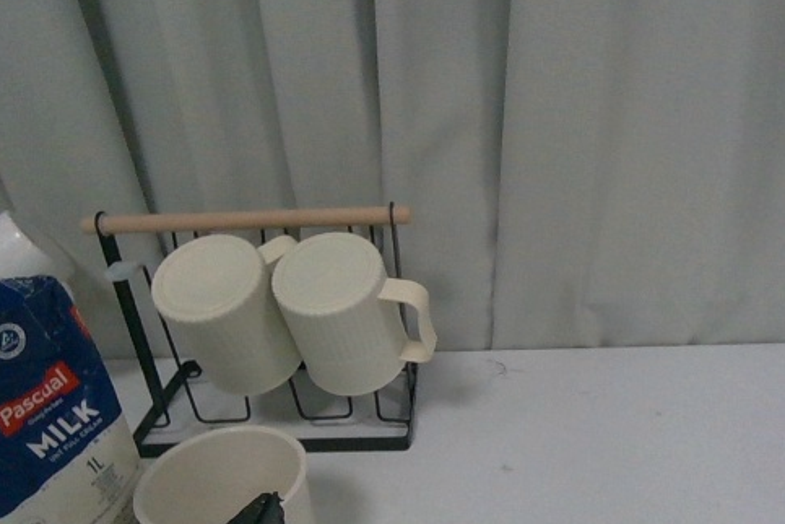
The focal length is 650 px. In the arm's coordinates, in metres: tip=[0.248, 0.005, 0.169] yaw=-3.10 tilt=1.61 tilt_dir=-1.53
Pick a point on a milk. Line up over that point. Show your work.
Milk: at (33, 474)
Where the gripper would land: below the picture
Offset right in the picture ≈ -0.222 m
Offset up in the picture ≈ 0.167 m
Picture right, in the arm's axes = (cos(yaw), sin(yaw)) = (cos(-3.10), sin(-3.10)) = (-0.999, -0.042)
Picture up, in the arm's axes = (-sin(yaw), cos(yaw)) = (0.042, -0.999)
Move = offset right · picture right + offset up · picture up = -0.222 · (-0.999, -0.042) + 0.167 · (0.042, -0.999) = (0.229, -0.158) m
Goal = tip + move = (0.248, 0.005) + (0.229, -0.158) = (0.477, -0.153) m
Distance to move = √(0.229² + (-0.158)²) = 0.278 m
Lined up already (within 0.02 m)? 0.278 ≥ 0.02, so no
